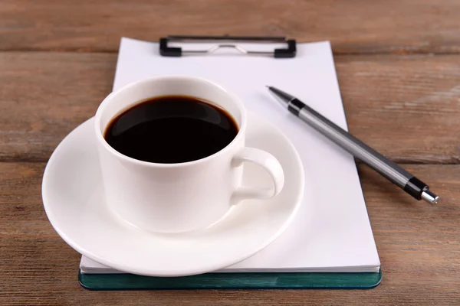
What's the pen @ (357, 148)'s width? (in m) Return JSON.
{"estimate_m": 0.009}

is the white coffee cup @ (179, 180) thinner than 0.04m across
Return JSON.
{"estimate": false}

The white saucer @ (166, 249) is how far from the pen @ (357, 148)? (in m) Return JSON.
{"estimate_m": 0.143}

